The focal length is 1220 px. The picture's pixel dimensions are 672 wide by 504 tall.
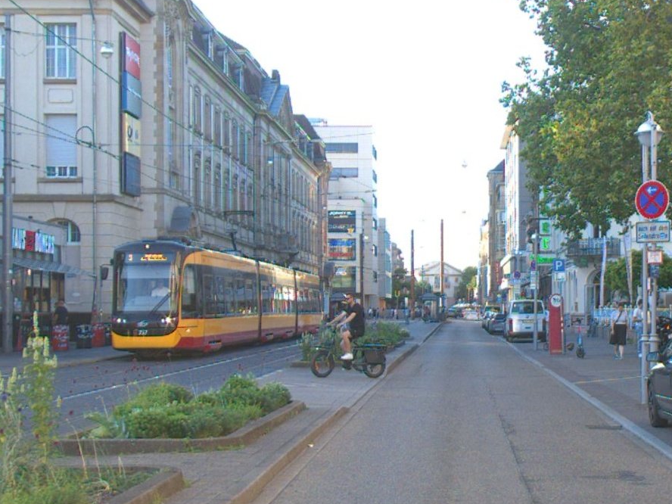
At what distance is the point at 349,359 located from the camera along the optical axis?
90.2 ft

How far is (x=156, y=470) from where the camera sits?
402 inches

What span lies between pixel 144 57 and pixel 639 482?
62021mm

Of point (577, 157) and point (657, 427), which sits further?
point (577, 157)

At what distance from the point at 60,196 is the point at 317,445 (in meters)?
52.8

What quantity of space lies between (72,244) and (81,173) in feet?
11.5

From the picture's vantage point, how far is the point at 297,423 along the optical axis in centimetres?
1549

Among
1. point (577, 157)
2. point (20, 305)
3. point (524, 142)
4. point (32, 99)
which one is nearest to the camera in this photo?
point (577, 157)

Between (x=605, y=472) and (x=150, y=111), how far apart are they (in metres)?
60.5

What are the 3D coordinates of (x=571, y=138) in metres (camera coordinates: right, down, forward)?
(7.07, -3.28, 36.34)

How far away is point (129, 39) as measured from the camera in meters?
66.8

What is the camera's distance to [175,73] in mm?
74409

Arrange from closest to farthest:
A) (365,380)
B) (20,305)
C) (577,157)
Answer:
(365,380), (577,157), (20,305)

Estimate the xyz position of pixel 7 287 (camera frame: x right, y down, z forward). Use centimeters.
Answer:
(-1124, 119, 4401)

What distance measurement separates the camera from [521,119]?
4341 centimetres

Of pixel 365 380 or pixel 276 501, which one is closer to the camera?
pixel 276 501

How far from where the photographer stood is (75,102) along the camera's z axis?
213 ft

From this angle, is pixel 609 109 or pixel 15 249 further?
pixel 15 249

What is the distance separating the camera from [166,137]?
70.7 meters

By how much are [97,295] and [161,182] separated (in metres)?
8.52

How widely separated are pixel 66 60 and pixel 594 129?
36059 mm

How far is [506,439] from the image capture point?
581 inches

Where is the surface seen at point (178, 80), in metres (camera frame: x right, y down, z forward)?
(-9.22, -9.64, 74.55)
